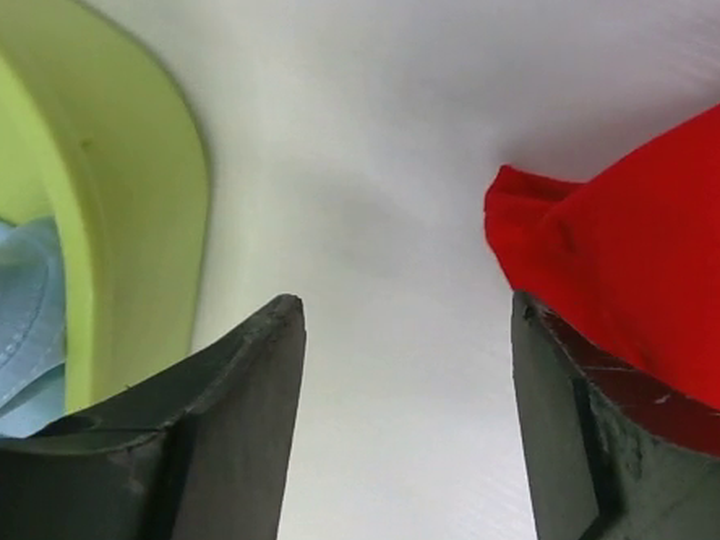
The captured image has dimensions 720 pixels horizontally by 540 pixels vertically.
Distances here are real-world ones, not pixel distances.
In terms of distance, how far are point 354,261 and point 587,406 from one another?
5.12 inches

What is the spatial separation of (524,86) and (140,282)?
11.7 centimetres

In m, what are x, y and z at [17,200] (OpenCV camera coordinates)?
(-0.139, -0.029, 0.263)

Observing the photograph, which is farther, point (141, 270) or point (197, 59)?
point (197, 59)

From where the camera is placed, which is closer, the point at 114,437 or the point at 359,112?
the point at 114,437

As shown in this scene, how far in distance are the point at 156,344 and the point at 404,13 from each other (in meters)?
0.127

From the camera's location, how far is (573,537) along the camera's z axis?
92 millimetres

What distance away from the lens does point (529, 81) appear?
0.162 meters

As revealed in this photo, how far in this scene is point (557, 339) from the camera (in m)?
0.109

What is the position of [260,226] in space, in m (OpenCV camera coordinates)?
(-0.034, -0.015, 0.219)

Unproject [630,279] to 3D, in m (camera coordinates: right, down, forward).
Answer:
(0.072, 0.003, 0.165)

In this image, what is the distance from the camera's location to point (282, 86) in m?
0.194

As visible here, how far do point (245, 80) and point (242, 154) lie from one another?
25mm

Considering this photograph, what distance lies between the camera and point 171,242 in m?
0.193

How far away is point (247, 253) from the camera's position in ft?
0.744

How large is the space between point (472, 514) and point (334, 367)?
2.86 inches

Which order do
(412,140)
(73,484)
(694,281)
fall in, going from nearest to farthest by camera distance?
(73,484) < (694,281) < (412,140)

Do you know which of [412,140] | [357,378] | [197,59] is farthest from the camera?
[357,378]

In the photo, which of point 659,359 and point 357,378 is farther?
point 357,378

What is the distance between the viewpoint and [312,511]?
0.875ft

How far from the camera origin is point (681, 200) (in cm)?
15.3

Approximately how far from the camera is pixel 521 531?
224 millimetres
